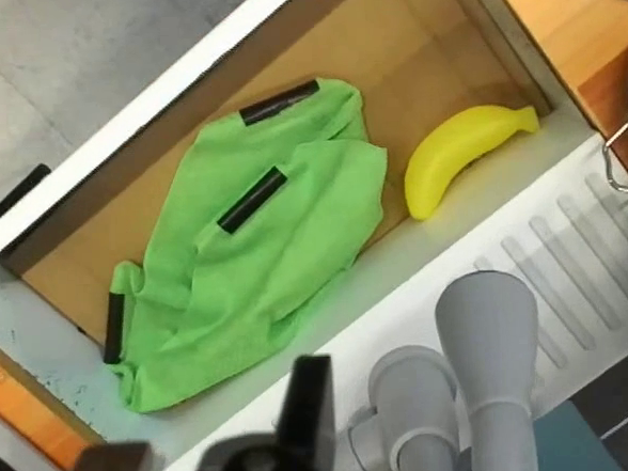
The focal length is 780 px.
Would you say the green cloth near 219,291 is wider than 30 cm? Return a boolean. False
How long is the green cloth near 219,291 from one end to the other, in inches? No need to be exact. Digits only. 10
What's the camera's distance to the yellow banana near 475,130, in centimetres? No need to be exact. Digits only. 48
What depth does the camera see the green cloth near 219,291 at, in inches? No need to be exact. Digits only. 20
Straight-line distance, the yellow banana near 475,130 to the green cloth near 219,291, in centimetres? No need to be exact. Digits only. 19
